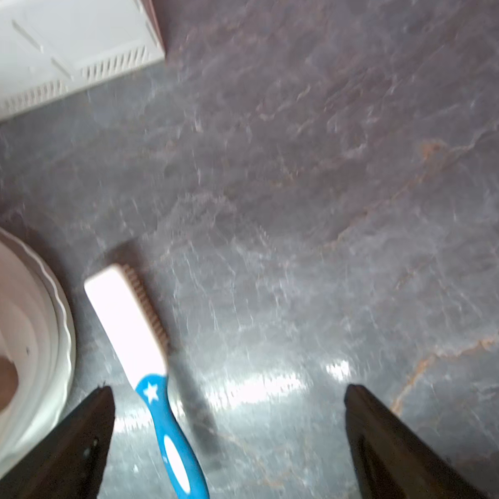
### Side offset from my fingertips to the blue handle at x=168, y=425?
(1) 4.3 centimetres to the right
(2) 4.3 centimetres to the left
(2)

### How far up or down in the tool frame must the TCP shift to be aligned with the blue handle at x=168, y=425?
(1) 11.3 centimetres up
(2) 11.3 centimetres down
(2)

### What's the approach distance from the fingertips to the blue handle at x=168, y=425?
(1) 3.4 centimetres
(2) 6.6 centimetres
(2)

